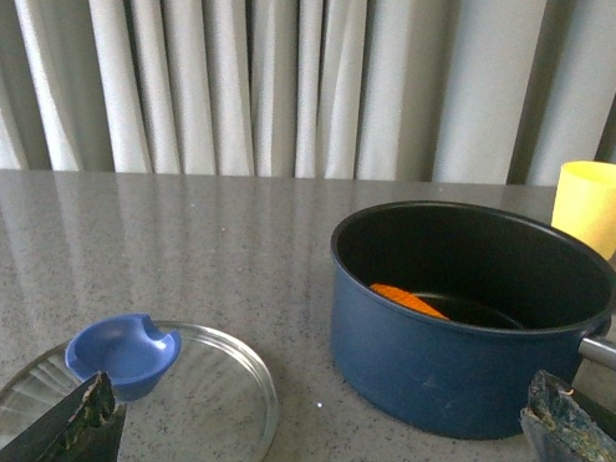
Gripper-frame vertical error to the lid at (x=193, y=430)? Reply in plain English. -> The up/down offset of the lid at (x=193, y=430) from the tool axis, in the end effector's frame, is 154 millimetres down.
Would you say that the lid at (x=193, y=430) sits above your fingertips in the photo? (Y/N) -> N.
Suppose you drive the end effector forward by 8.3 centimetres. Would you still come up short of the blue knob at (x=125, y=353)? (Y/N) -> Y
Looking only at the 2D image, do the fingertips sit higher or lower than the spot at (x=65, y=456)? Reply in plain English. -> In the 2D image, the fingertips appear higher than the spot at (x=65, y=456).
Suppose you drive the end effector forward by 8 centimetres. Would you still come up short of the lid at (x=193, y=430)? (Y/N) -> Y
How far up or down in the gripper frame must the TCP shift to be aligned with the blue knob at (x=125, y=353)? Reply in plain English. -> The up/down move of the end effector in its own frame that lines it up with the blue knob at (x=125, y=353) is 112 millimetres down.
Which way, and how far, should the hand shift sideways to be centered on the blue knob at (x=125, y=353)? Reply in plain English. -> Laterally, the blue knob at (x=125, y=353) lies away from the gripper tips by 91 millimetres left.
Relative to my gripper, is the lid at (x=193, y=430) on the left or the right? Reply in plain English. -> Relative to my fingers, the lid at (x=193, y=430) is on my left.
